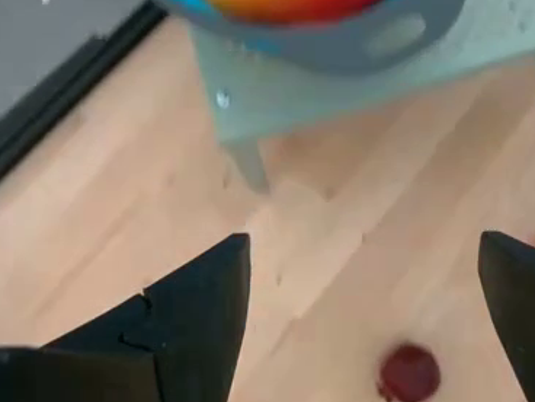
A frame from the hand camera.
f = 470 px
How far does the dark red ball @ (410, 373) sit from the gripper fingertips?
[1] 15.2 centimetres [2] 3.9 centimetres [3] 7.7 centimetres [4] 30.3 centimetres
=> 4
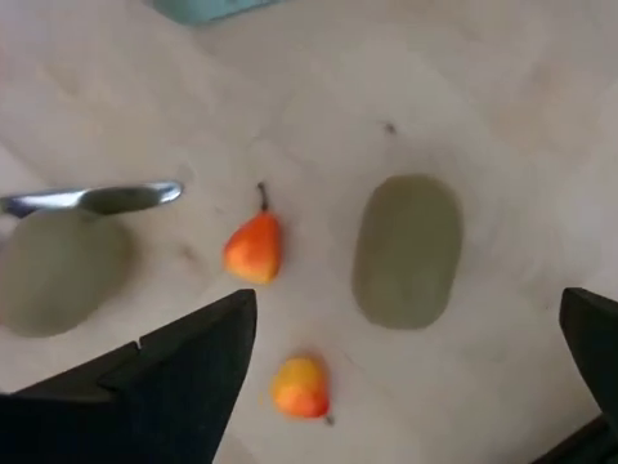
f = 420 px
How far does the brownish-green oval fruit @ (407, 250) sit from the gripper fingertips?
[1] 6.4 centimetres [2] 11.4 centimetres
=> 1
